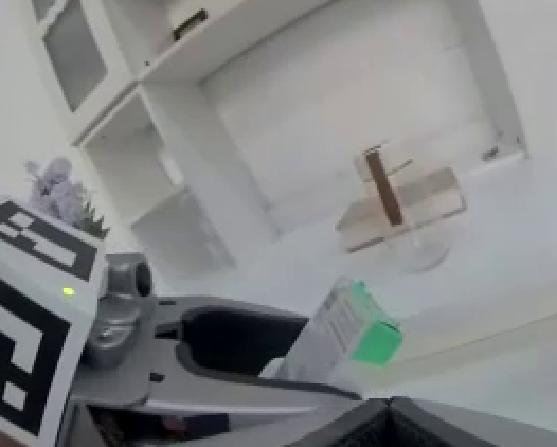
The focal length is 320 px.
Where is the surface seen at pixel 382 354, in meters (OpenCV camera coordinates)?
(0.047, 0.064, 0.141)

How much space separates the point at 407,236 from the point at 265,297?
0.323 meters

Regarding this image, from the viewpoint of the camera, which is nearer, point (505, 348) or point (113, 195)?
point (505, 348)

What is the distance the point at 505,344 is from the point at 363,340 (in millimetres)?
311

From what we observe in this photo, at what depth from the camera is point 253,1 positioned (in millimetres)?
594

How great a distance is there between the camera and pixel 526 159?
0.483m

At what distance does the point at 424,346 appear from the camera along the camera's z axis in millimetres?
374

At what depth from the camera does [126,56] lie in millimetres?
717

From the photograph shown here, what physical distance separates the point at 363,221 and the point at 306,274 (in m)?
0.142

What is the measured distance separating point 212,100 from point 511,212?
83.6cm

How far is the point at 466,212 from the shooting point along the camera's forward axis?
0.430 m

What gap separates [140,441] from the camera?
13.0 centimetres

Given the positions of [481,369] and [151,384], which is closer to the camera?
[151,384]

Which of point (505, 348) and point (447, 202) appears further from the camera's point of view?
point (447, 202)

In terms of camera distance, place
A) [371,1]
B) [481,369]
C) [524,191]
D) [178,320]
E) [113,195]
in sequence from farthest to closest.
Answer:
1. [113,195]
2. [371,1]
3. [524,191]
4. [481,369]
5. [178,320]

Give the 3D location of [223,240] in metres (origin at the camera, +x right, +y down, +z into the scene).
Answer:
(-0.130, 0.039, 0.791)

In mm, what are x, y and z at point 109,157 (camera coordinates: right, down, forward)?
(-483, -181, 923)

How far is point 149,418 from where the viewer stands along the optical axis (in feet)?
0.416

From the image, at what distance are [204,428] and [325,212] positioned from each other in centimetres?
82.4

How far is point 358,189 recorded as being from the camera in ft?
2.829

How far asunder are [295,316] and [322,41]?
0.764 meters

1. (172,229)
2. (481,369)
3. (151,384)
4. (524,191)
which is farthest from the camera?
(172,229)

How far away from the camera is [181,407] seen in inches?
4.77
